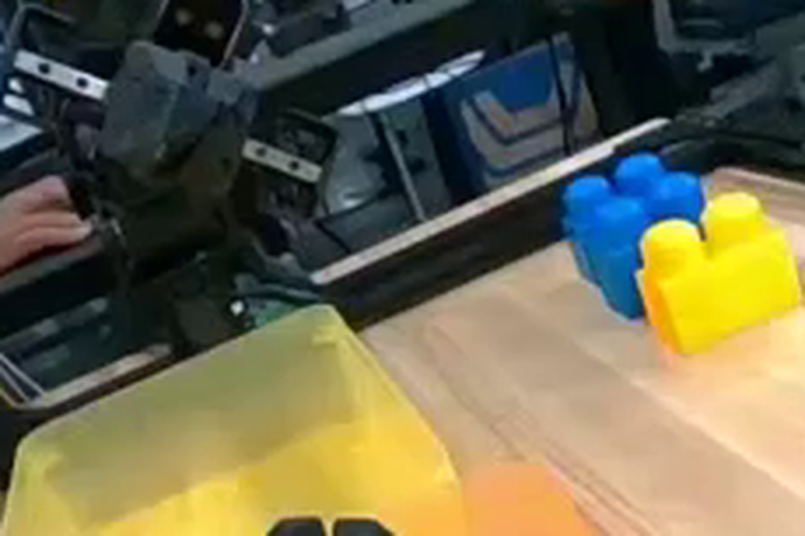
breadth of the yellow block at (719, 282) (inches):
2.7
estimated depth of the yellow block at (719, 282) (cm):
53.1
